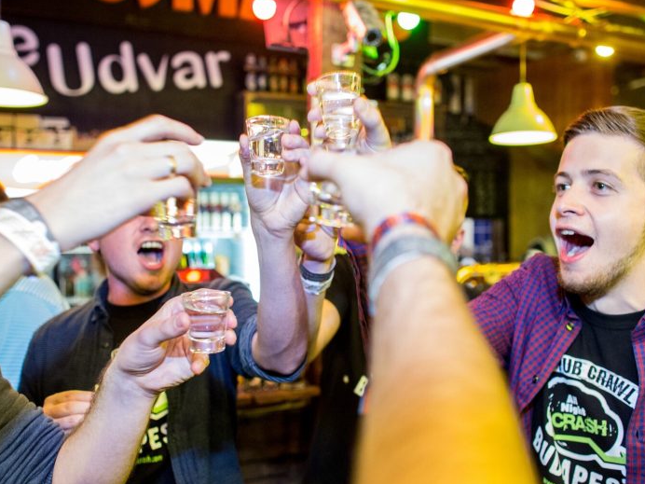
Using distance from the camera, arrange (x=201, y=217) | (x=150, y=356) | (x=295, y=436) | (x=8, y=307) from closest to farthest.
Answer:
(x=150, y=356) < (x=8, y=307) < (x=295, y=436) < (x=201, y=217)

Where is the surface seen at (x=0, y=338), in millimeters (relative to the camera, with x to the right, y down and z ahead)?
(-1468, 438, 2710)

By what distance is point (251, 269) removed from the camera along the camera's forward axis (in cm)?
543

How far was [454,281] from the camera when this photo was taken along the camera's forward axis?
77cm

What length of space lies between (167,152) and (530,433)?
1.50 metres

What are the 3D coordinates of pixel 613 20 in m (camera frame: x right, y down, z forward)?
(2.67, -2.03, 5.52)

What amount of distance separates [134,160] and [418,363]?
495 millimetres

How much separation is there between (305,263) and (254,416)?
2.61 metres

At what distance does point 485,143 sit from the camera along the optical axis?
7.58m

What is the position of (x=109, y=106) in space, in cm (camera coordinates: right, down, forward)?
(-195, -123, 548)

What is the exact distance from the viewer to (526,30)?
3.58 metres

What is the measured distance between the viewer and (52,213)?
81 centimetres

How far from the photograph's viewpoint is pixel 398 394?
2.16 feet

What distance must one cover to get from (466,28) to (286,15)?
446 centimetres

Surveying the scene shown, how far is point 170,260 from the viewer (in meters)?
2.23

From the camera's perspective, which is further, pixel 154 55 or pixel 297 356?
pixel 154 55

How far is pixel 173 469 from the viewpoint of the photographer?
6.08ft

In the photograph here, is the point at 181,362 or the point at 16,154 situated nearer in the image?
the point at 181,362

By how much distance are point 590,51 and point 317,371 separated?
194 inches

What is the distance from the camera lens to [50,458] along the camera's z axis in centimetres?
147

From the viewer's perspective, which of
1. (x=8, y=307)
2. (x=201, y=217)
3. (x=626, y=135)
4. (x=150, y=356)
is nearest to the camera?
(x=150, y=356)

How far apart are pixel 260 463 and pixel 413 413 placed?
366 centimetres
